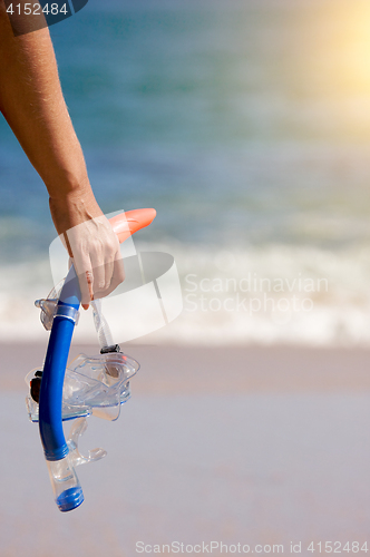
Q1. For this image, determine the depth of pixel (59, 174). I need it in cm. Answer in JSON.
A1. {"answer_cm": 98.5}

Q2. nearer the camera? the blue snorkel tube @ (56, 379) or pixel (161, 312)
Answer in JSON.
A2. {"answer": "blue snorkel tube @ (56, 379)"}

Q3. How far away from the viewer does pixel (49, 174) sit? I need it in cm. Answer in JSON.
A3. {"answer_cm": 98.6}

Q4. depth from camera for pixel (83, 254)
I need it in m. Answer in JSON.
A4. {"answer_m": 0.971}

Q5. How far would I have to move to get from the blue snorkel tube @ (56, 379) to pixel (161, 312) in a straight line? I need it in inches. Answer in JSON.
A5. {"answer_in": 10.7}

